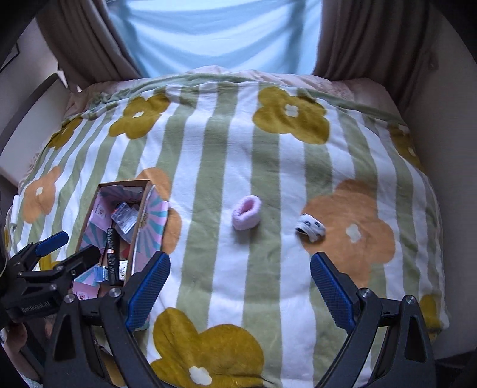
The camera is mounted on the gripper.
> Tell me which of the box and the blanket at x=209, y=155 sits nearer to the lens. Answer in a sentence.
I'd say the box.
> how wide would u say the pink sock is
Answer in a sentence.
That'd be about 5.6 cm.
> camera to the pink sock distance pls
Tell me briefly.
Roughly 37.3 cm.
